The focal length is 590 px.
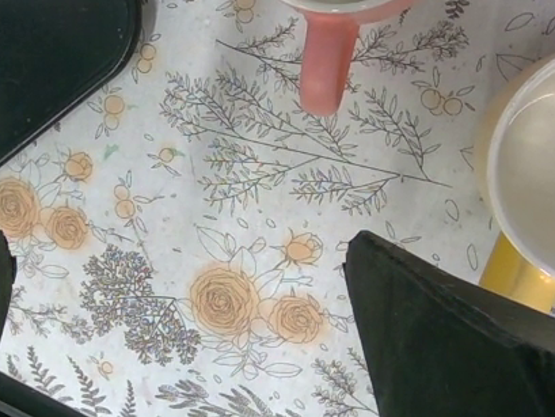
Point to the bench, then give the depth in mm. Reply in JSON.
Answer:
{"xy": [251, 179], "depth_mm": 319}

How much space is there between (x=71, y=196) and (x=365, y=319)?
0.252 metres

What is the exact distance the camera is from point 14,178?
1.149 feet

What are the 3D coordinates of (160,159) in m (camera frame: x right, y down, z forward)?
(-0.066, -0.028, 0.327)

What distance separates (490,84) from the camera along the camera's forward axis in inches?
11.34

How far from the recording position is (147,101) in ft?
1.059

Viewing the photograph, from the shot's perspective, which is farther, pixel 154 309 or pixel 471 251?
pixel 154 309

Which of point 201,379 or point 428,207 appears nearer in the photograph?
point 428,207

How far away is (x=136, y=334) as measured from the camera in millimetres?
351

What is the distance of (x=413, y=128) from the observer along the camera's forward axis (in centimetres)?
29.8

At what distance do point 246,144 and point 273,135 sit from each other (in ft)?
0.051

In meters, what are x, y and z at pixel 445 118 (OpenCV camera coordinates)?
(0.079, -0.043, 0.294)

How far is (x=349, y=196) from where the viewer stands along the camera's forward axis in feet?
1.017

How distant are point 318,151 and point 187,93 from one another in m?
0.078

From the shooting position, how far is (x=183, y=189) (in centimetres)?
32.8

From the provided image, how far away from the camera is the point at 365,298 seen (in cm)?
14.0

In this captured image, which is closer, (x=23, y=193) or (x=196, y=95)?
(x=196, y=95)

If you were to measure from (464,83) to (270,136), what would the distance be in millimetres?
96
